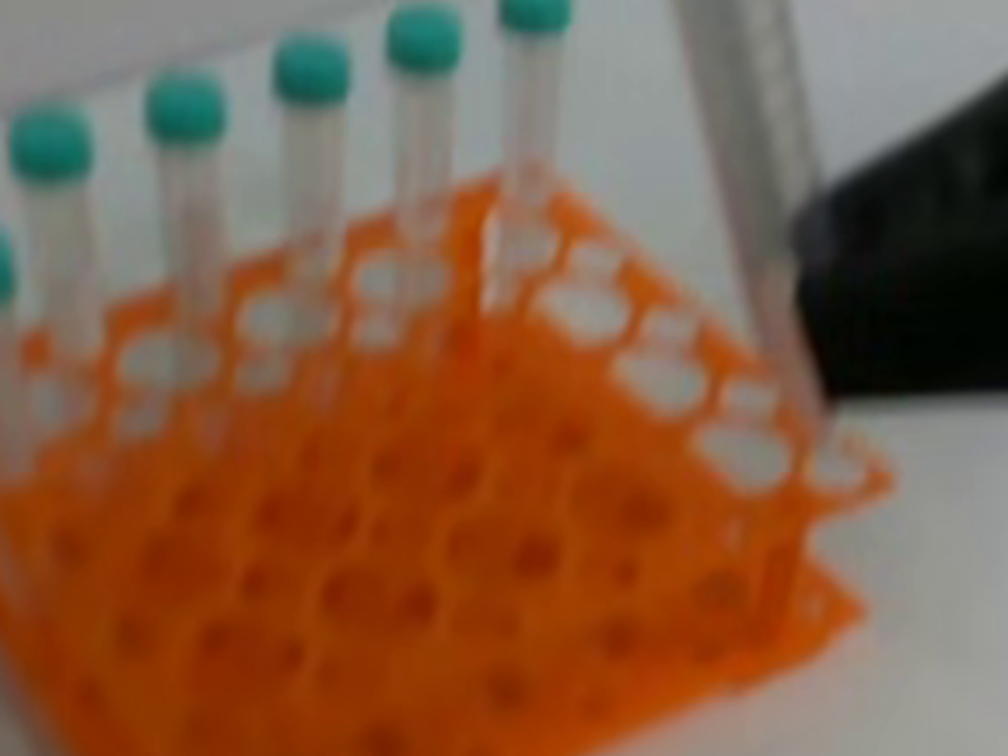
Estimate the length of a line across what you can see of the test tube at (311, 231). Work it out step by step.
Real size ~ 8.3 cm
Endpoints: (311, 36), (311, 341)
Size in pixels = 341 - 36 = 305 px
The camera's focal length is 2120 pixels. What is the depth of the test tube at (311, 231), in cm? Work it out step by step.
Depth = focal length * real size / size in pixels = 2120 * 8.3 / 305 = 57.7 cm
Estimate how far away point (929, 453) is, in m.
0.627
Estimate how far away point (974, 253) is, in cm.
31.3
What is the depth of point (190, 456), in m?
0.506
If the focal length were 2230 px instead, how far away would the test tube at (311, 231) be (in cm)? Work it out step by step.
Depth = focal length * real size / size in pixels = 2230 * 8.3 / 305 = 60.7 cm
